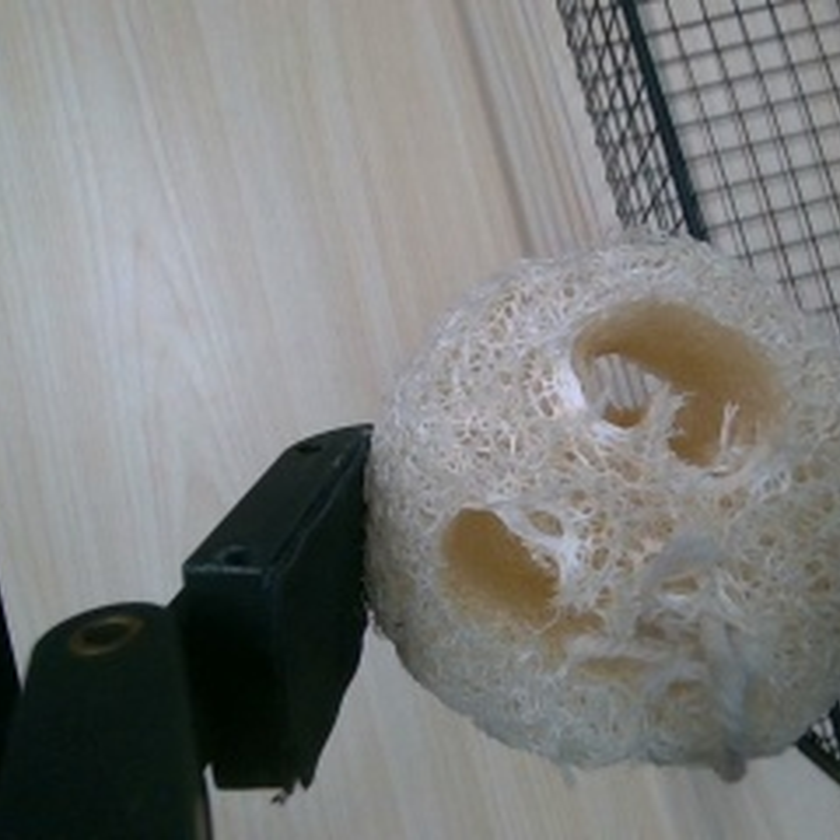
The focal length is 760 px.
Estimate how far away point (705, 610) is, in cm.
6.8
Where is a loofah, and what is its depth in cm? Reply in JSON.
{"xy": [628, 565], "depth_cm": 6.9}
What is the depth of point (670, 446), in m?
0.074
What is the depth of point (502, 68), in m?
0.274
